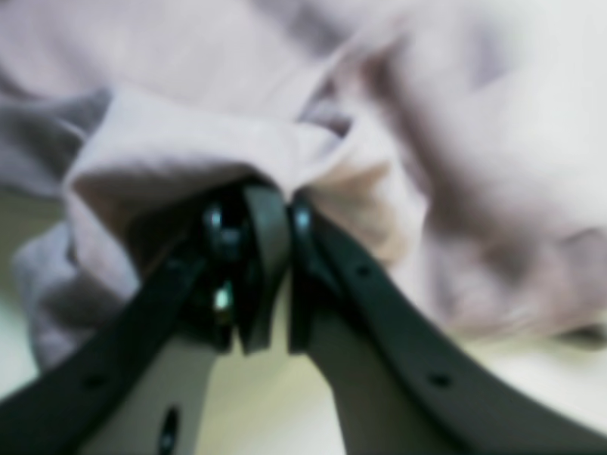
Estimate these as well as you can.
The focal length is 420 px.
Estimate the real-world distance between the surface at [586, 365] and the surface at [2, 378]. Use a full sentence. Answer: As the crow flies, the surface at [586, 365] to the surface at [2, 378] is 34.6 centimeters.
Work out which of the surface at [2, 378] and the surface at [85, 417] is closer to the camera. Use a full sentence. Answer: From the camera's viewpoint, the closer of the surface at [2, 378] and the surface at [85, 417] is the surface at [85, 417].
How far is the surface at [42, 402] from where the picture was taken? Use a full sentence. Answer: As far as I can tell, the surface at [42, 402] is 5.0 centimeters from the camera.
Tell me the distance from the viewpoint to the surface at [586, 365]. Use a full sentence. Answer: The distance between the camera and the surface at [586, 365] comes out to 28.4 centimeters.
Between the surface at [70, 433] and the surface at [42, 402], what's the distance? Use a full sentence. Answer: A straight line from the surface at [70, 433] to the surface at [42, 402] would be 0.8 centimeters long.
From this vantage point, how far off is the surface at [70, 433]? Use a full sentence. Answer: The distance from the camera to the surface at [70, 433] is 4.5 centimeters.
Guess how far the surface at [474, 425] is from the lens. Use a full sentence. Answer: The surface at [474, 425] is at a depth of 5.1 centimeters.
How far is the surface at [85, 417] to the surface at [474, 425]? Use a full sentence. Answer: The vector from the surface at [85, 417] to the surface at [474, 425] has a length of 4.7 centimeters.
